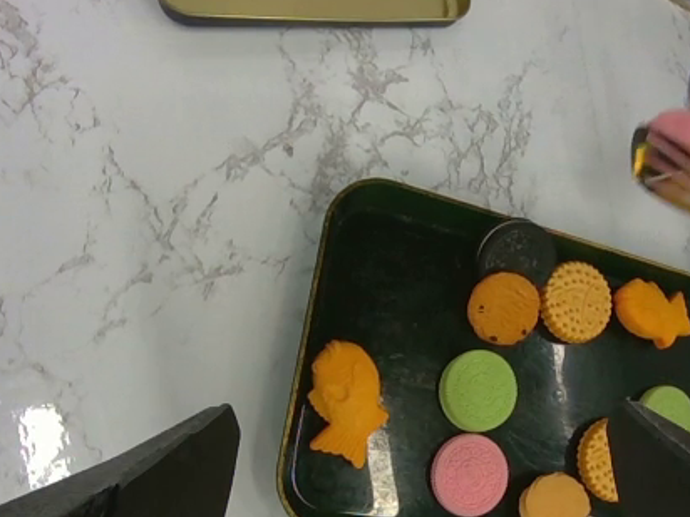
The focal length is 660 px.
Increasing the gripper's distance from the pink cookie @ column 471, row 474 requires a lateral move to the left.
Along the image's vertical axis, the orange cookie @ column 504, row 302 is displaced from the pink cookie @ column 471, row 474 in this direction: up.
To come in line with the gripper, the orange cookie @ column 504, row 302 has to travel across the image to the left.
